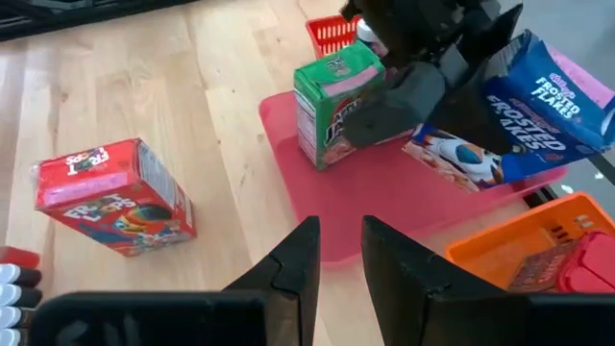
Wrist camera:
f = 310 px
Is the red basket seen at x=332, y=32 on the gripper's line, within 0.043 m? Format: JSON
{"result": false}
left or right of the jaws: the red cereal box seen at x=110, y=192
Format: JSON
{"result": "left"}
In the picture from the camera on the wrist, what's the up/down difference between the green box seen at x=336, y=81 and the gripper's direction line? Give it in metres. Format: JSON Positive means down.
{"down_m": -0.036}
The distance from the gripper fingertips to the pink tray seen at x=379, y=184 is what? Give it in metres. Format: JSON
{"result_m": 0.251}
